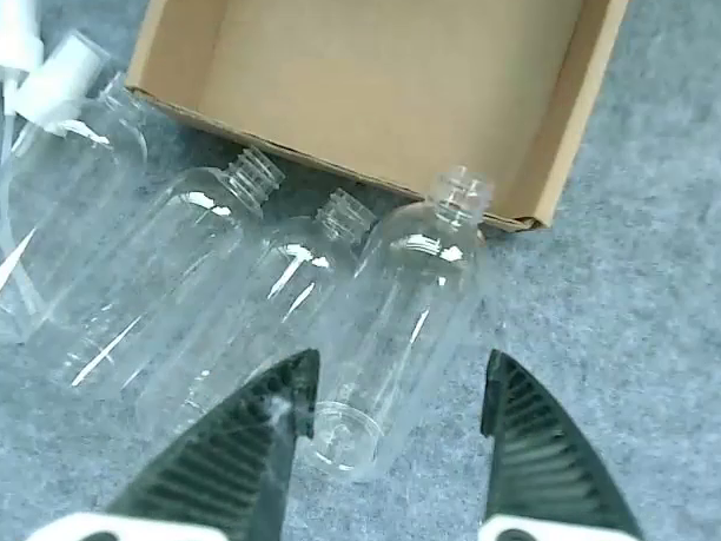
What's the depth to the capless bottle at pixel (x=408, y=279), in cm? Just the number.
16.8
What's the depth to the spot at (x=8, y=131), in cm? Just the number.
23.4
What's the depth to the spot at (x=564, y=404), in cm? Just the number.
20.6
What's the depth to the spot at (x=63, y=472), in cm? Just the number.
22.9
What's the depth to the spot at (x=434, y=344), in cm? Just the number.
21.2
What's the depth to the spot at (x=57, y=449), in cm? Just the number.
22.9
